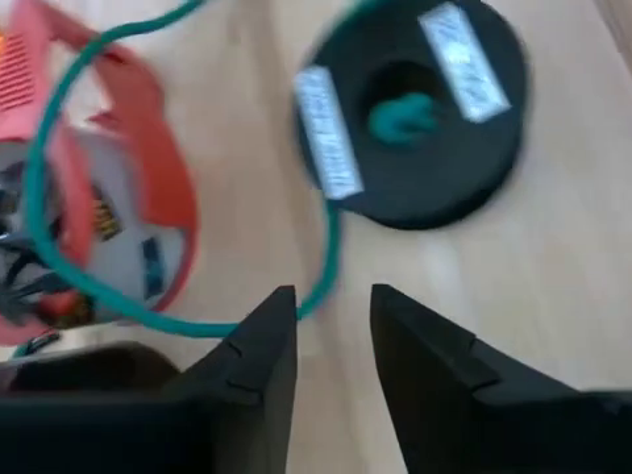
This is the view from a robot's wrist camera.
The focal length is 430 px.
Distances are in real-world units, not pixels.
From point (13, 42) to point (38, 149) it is 5 cm.
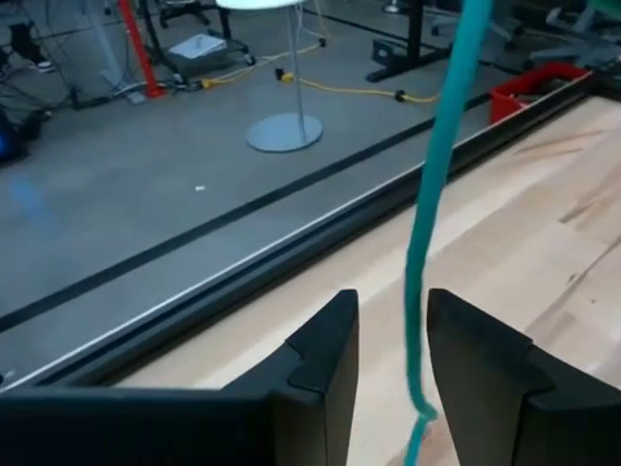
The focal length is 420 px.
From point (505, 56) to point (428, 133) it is 129 cm.
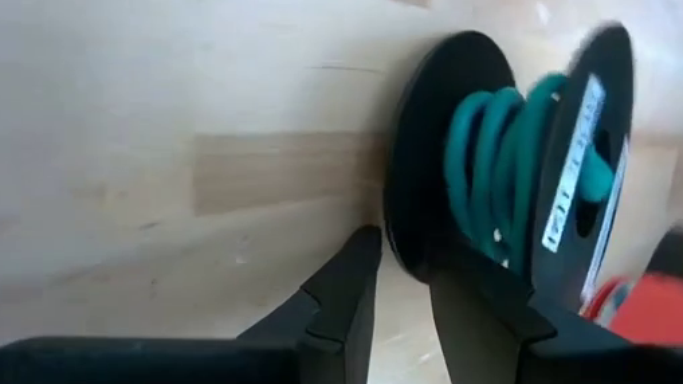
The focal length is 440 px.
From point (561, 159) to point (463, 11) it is 4 cm.
